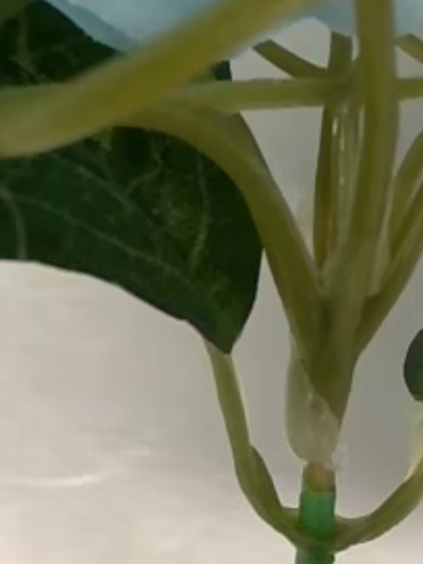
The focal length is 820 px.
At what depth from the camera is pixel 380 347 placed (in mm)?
159

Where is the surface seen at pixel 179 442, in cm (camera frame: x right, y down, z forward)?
(-0.6, 3.3, 16.6)

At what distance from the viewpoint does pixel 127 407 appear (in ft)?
0.548

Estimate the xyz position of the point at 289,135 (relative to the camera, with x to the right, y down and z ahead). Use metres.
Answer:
(0.015, -0.028, 0.155)

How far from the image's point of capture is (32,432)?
17.0cm

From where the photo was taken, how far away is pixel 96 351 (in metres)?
0.167

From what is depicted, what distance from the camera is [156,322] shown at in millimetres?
164

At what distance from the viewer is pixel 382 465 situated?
0.526 feet

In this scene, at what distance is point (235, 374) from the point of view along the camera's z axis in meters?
0.161

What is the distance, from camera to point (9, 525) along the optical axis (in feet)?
0.569

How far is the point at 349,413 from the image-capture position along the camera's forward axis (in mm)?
160

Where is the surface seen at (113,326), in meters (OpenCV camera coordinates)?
(-0.019, 0.009, 0.165)
